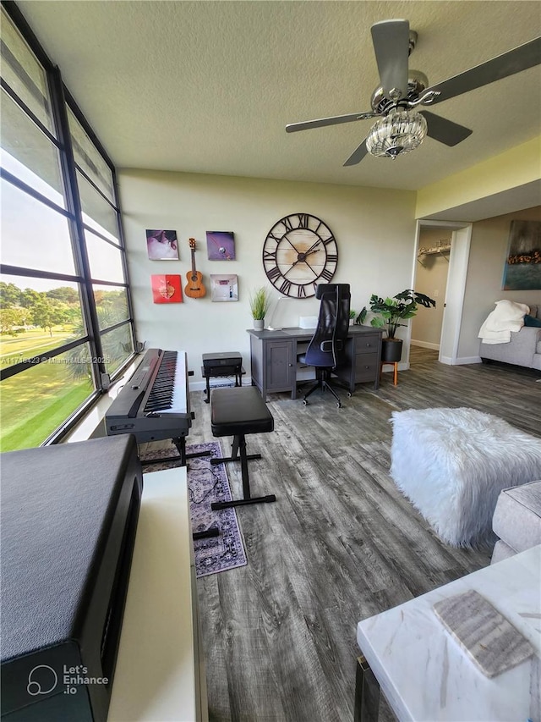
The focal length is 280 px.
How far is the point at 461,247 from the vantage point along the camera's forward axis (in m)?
4.50

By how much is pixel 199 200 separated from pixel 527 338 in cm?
487

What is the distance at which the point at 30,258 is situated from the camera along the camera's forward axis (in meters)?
1.30

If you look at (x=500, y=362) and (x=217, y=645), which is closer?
(x=217, y=645)

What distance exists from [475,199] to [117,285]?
3996mm

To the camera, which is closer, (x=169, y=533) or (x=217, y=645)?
(x=169, y=533)

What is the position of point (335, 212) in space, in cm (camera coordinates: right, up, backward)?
(85, 194, -373)

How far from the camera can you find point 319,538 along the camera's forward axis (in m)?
1.49

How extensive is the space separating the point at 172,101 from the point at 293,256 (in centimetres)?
199

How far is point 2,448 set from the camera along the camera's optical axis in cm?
106

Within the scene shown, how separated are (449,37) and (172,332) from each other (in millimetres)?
3269

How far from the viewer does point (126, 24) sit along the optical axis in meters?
1.47

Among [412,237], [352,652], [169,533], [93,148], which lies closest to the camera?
[169,533]

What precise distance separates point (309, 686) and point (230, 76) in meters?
3.04

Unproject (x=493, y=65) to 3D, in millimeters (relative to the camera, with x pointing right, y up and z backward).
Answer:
(1003, 1329, -1278)

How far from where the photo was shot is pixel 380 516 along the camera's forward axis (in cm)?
163

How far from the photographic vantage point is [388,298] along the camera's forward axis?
12.9ft

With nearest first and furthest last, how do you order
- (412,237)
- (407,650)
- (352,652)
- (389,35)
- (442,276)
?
1. (407,650)
2. (352,652)
3. (389,35)
4. (412,237)
5. (442,276)

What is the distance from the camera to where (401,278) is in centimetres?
419

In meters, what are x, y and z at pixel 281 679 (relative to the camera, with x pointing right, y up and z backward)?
(0.04, -1.07, -0.96)

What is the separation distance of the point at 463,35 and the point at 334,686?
3.07 metres

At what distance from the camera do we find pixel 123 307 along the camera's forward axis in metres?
3.09
